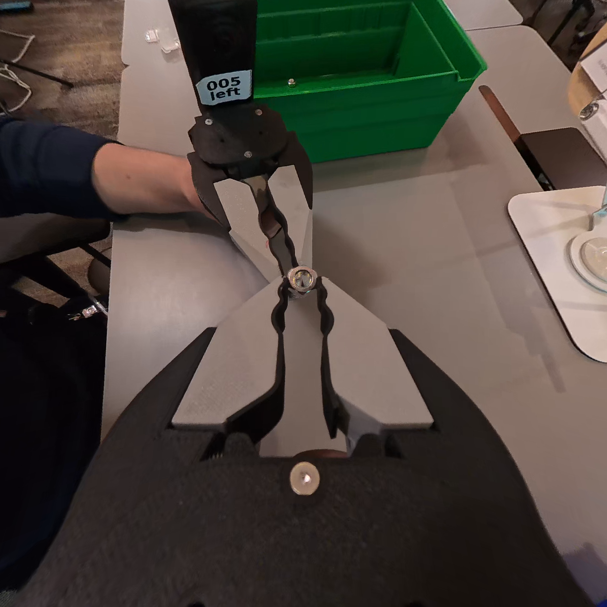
The picture puts the nut near <302, 279> at a depth of 15.0 centimeters.
The picture puts pixel <315, 365> at a depth of 27.1 centimeters.
The picture puts pixel <112, 420> at a depth of 25.0 centimeters.
The picture puts pixel <455, 550> at a depth of 4.1 centimeters.
The picture puts pixel <117, 324> at a depth of 28.2 centimeters.
The picture puts pixel <529, 456> at a depth of 24.4 centimeters.
Between pixel <88, 169> and pixel <283, 206>, the greater distance from the camera belongs to pixel <88, 169>.
